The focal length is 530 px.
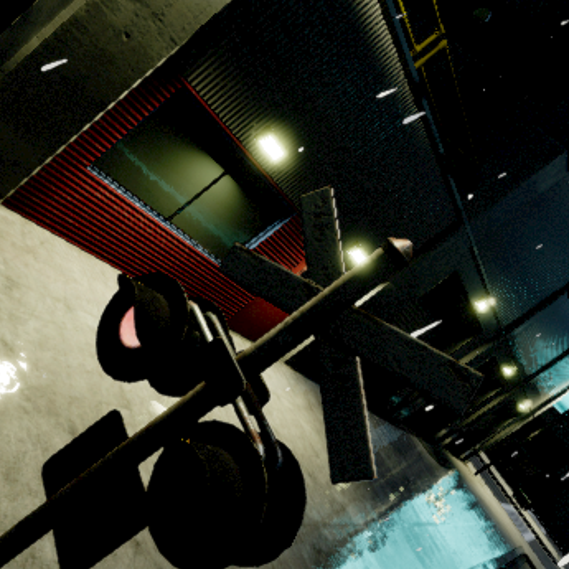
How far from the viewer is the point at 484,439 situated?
3027 centimetres

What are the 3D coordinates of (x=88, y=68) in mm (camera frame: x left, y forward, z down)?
(1947, 5231, -2152)

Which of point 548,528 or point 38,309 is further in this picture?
point 548,528

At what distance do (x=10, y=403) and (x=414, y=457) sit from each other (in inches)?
643

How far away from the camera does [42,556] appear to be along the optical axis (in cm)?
353

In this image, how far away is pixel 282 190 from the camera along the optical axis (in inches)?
317

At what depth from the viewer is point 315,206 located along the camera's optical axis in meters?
2.10

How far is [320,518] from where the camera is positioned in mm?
7855

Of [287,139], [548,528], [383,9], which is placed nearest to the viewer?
[383,9]

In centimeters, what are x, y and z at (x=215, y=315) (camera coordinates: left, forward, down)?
(27, 211, 12)

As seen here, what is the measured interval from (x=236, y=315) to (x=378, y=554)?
4.81 m

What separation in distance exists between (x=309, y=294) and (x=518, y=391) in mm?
25436

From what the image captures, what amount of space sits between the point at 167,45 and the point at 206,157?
6.12ft

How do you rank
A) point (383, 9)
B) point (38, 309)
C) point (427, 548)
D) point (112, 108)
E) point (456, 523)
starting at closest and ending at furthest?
point (38, 309), point (112, 108), point (383, 9), point (427, 548), point (456, 523)

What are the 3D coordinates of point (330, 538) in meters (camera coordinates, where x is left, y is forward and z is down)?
(-0.67, 7.69, 3.66)

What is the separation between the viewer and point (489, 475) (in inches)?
1823

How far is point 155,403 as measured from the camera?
601cm

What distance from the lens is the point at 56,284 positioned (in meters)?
5.86

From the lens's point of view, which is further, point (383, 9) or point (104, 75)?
point (383, 9)

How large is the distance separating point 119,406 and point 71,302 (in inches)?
52.8

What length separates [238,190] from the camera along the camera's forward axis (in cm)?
781

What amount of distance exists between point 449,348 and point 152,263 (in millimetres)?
11944

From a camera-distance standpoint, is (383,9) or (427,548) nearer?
(383,9)
